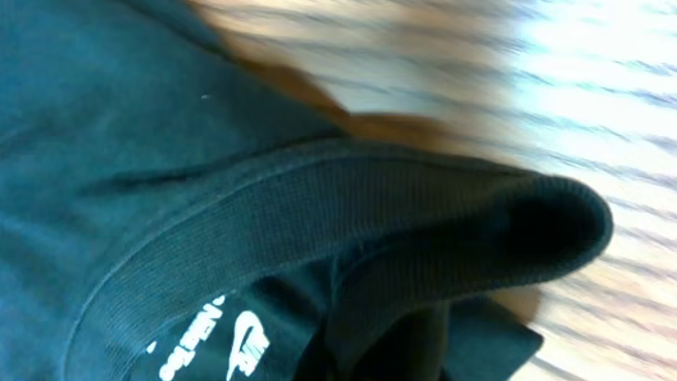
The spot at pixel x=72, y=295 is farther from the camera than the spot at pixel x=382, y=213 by forty-one millimetres.
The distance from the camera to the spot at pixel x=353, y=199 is ninety-seven millimetres.
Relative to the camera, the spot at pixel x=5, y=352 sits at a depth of one hundred fifty-three millimetres.
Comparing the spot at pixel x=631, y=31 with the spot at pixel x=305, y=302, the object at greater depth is the spot at pixel x=305, y=302.
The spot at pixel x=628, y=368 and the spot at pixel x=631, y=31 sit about eighty-five millimetres from each other.
